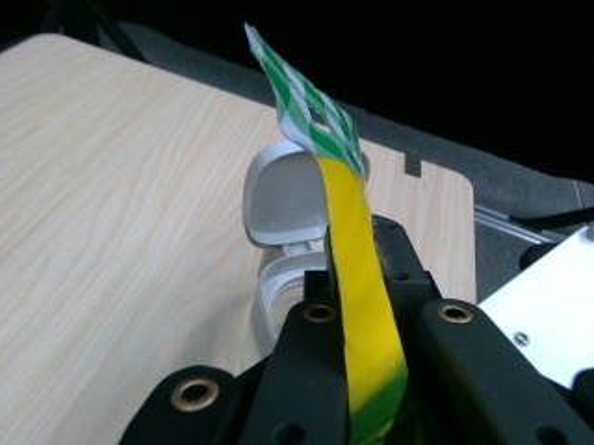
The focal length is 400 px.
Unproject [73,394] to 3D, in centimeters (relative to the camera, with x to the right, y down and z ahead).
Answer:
(-15.0, 11.6, 28.2)

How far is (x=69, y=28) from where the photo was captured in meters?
1.402

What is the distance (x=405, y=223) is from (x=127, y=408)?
31.3 centimetres

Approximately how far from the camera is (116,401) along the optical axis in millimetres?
283

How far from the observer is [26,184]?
1.271 ft

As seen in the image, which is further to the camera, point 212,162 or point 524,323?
point 212,162

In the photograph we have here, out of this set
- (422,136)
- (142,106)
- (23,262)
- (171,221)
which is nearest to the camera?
(23,262)

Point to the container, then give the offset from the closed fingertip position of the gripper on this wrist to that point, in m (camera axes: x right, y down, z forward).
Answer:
(288,208), offset (-0.023, -0.016, 0.143)

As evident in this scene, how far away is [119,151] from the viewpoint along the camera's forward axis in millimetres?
436

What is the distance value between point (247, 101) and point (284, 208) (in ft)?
1.059

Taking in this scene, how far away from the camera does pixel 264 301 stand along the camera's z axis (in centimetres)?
24.0

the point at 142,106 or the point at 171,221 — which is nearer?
the point at 171,221

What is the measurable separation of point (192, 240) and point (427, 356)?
33.4 cm

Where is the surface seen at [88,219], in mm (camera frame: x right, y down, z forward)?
(-186, -3, 374)

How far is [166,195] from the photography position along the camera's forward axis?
16.06 inches

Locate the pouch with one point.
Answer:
(355, 243)

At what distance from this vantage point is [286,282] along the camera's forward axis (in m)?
0.265

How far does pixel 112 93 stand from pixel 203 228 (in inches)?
9.12

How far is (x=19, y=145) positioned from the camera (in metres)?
0.417
